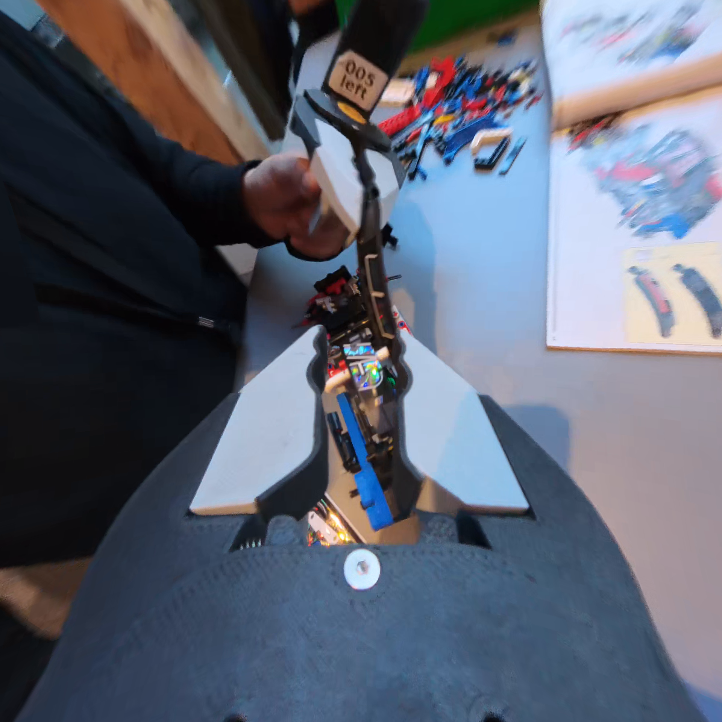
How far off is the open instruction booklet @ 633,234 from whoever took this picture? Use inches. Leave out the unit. 9.8
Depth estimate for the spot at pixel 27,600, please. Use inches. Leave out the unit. 15.1
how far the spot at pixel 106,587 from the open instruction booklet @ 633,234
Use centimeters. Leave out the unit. 36.1
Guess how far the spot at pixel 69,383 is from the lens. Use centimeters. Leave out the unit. 23.5
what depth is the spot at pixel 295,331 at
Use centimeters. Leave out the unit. 36.3
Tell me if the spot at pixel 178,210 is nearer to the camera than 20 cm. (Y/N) N
